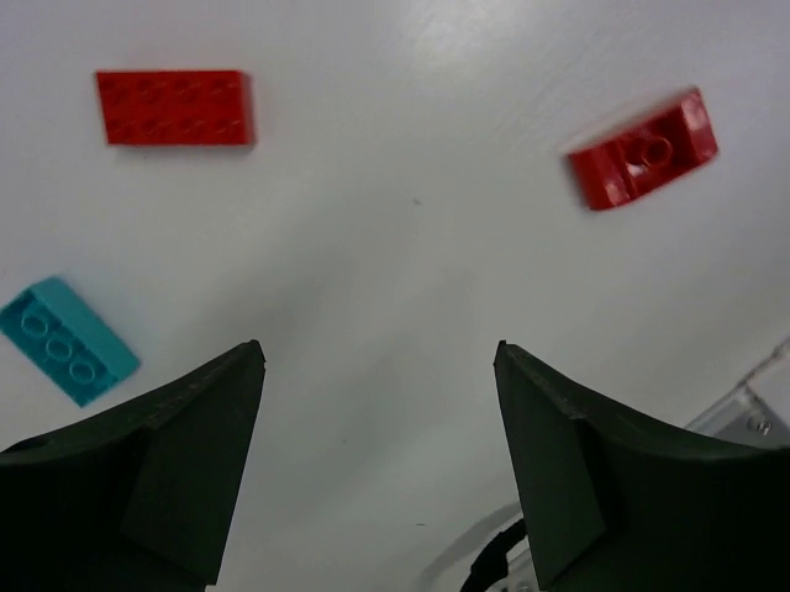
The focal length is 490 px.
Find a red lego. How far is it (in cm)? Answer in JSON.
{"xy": [626, 165], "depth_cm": 21.6}
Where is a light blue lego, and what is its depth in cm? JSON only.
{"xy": [47, 321], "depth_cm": 24.0}
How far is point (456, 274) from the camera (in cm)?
25.4
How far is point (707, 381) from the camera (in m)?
0.274
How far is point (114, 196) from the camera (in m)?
0.241
